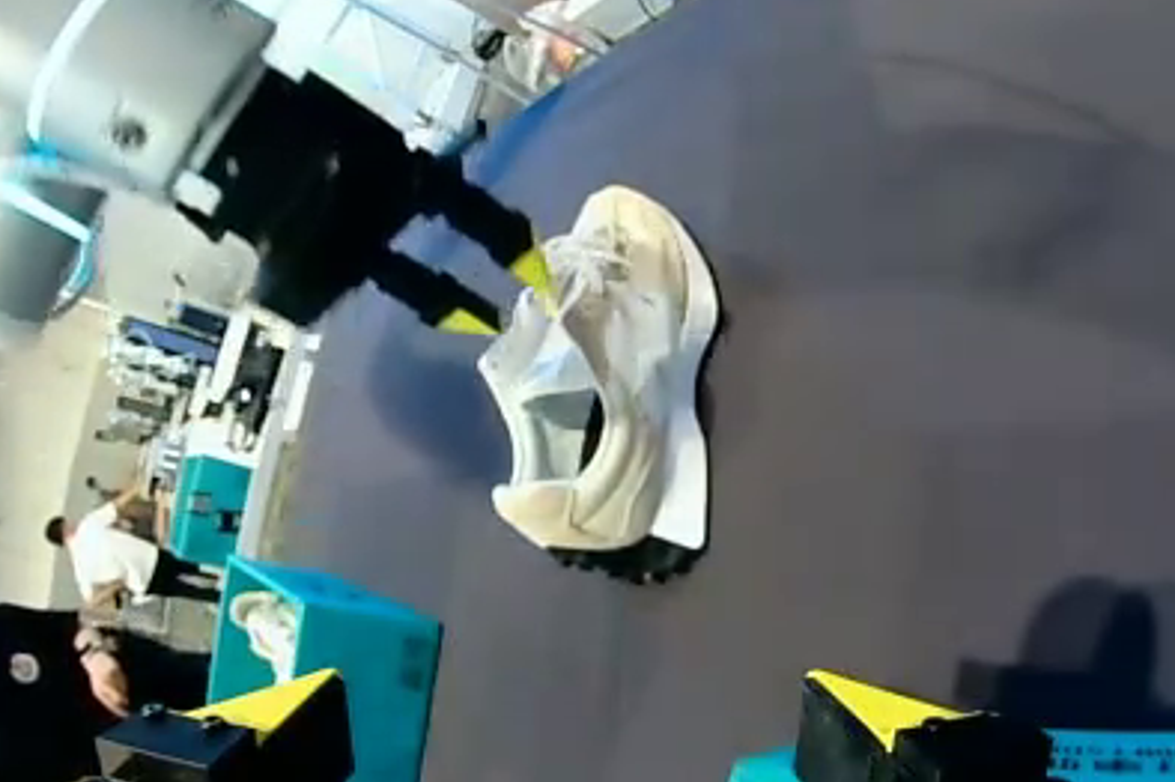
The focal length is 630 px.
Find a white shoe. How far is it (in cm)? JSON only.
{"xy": [618, 353], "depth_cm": 36.2}
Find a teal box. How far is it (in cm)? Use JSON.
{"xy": [213, 488], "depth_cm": 145.2}
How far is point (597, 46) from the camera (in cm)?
213.8
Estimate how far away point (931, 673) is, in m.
0.252
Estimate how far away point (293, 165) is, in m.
0.225
